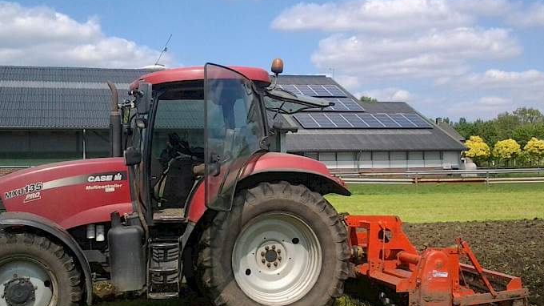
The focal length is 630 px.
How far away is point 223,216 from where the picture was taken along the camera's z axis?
5.43 meters

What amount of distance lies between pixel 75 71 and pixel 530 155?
52.3 meters

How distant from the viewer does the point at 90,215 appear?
219 inches

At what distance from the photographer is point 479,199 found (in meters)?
23.1

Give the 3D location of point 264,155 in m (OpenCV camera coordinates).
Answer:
(-0.07, 0.03, 5.75)

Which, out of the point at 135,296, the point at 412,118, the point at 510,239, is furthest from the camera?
the point at 412,118

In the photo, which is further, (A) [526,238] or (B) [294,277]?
(A) [526,238]

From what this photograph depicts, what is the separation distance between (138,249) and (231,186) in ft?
3.12

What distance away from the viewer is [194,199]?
557 cm

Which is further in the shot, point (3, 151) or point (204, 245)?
point (3, 151)

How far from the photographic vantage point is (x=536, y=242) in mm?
10639

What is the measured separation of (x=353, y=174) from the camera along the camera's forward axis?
34.7 metres

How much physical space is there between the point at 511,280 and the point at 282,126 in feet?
8.41

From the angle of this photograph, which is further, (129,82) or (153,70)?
(129,82)

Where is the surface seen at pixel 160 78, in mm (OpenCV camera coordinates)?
(-997, -660, 5657)

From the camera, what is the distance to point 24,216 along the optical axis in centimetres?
528

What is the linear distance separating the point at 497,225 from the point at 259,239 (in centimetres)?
922

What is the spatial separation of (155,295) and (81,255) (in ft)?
2.31

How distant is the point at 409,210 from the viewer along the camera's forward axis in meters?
18.7

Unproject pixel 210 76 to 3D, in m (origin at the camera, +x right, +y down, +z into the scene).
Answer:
(-0.53, -0.65, 5.41)

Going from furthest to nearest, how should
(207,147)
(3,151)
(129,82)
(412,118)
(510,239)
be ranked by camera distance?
(412,118), (129,82), (3,151), (510,239), (207,147)

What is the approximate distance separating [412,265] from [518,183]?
26.8m

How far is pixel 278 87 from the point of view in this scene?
6.38 m
